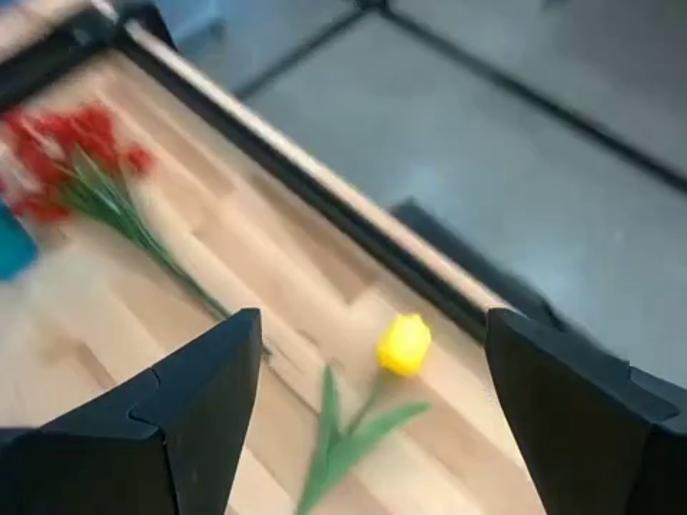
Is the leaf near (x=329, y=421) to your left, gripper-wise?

yes

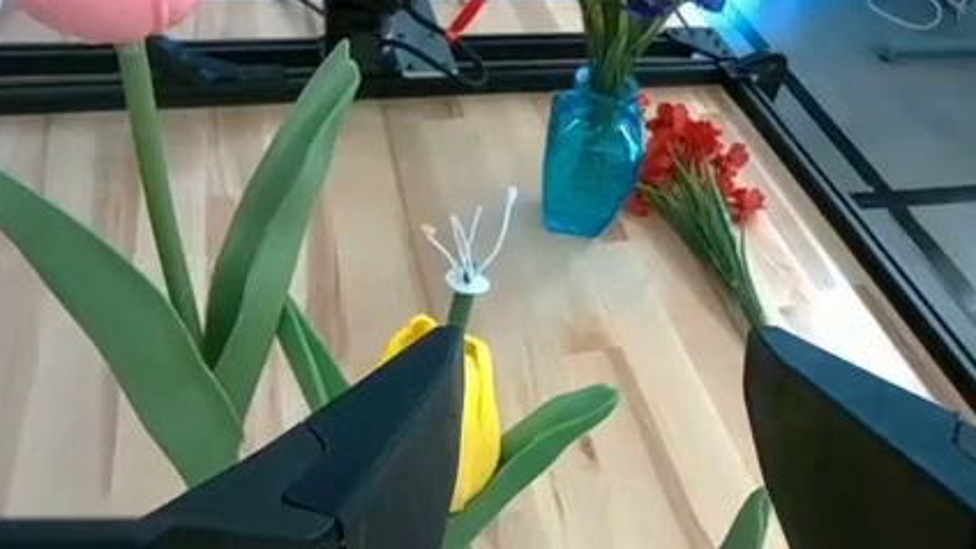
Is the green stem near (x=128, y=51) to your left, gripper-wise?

yes

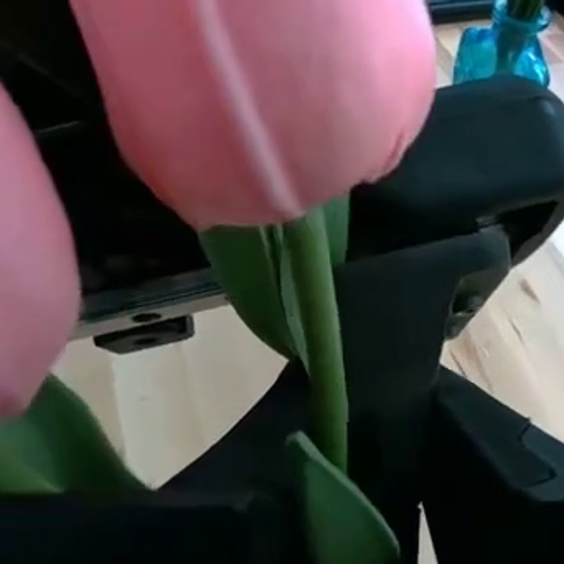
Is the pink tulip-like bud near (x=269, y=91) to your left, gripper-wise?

yes

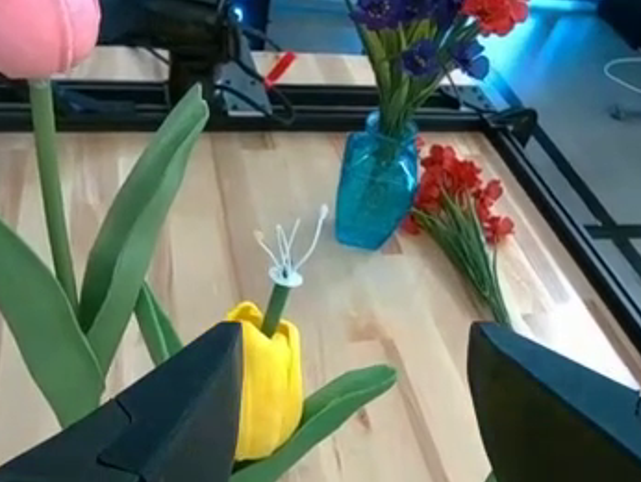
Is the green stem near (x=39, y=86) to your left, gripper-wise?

yes

